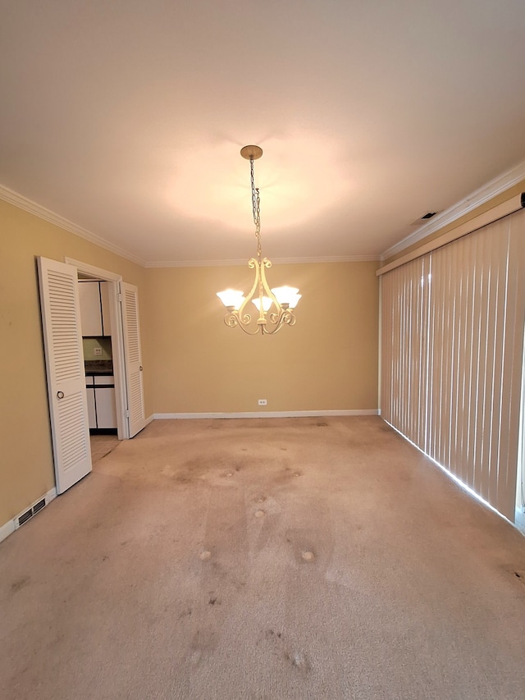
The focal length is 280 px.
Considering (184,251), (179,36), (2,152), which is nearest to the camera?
(179,36)

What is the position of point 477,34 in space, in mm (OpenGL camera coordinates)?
(801, 1174, -1058)

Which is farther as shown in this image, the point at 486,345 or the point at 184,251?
the point at 184,251

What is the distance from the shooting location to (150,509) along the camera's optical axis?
237 cm

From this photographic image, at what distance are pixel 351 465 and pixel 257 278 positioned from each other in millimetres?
2192

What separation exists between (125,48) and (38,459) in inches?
110

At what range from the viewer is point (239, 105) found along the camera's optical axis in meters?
1.37

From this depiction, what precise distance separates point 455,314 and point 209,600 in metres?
2.88

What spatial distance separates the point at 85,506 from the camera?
2.42 metres

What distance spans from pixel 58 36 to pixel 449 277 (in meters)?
3.05

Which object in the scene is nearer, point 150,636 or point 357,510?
point 150,636

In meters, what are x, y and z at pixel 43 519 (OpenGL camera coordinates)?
(-1.74, -1.35, -2.27)

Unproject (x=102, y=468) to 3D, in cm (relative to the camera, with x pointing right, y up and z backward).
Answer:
(-173, -129, -308)

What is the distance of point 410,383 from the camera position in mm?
3516

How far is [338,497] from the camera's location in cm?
245

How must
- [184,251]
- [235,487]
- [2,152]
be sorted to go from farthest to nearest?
1. [184,251]
2. [235,487]
3. [2,152]

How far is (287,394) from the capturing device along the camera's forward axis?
183 inches

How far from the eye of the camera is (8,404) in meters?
2.12

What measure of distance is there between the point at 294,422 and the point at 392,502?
2113 millimetres

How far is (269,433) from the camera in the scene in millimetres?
3943

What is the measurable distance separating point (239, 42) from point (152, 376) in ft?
14.1

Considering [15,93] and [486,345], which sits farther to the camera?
[486,345]

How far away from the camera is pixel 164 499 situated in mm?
2498
